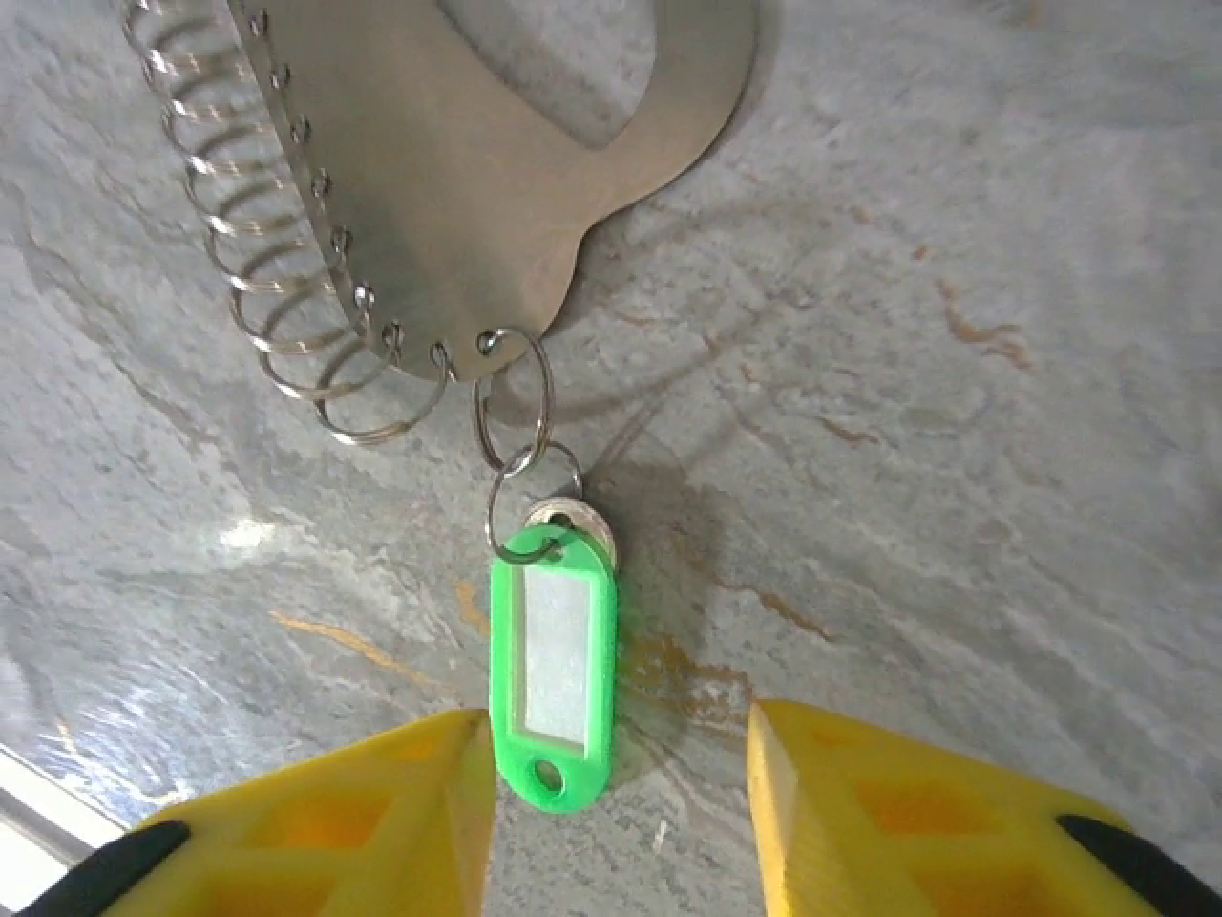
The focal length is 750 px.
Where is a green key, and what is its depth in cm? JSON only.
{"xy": [554, 602], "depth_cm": 11.9}
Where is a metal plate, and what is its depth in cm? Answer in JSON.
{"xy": [464, 199], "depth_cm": 12.0}
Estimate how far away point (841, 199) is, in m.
0.102
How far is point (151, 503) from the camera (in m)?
0.149
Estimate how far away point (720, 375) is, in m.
0.110
